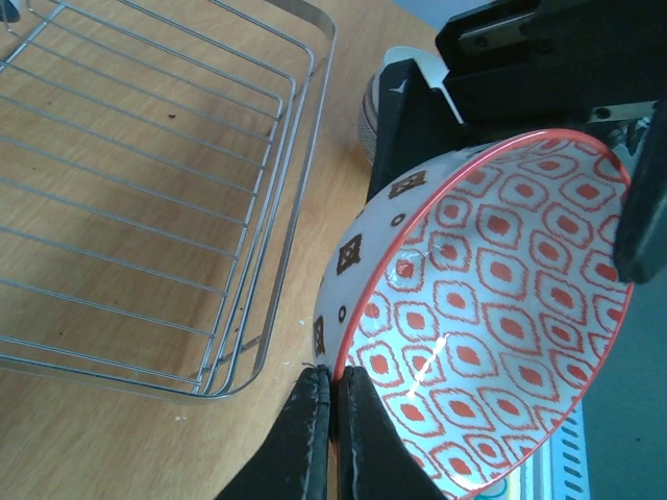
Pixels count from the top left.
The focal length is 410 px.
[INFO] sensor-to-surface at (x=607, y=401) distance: 40.1 cm
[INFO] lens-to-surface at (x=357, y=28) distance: 56.2 cm
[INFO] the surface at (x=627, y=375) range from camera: 43.2 cm
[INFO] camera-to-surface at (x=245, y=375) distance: 27.8 cm
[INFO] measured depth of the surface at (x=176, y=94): 37.2 cm
